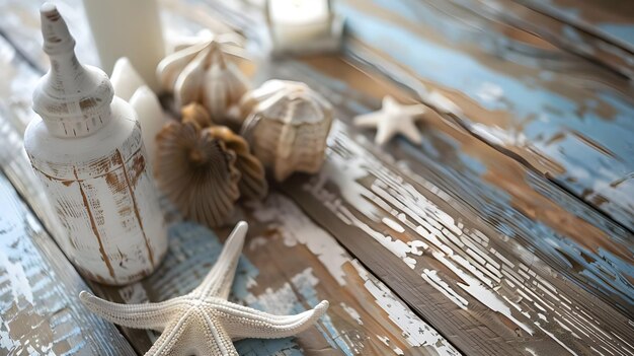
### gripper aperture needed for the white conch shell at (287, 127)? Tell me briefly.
5.3 cm

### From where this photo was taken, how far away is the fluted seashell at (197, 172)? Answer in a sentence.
Its depth is about 57.8 cm.

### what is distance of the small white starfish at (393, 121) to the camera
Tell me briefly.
61.8 cm.

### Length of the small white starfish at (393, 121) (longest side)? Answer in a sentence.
That's around 4.6 cm.

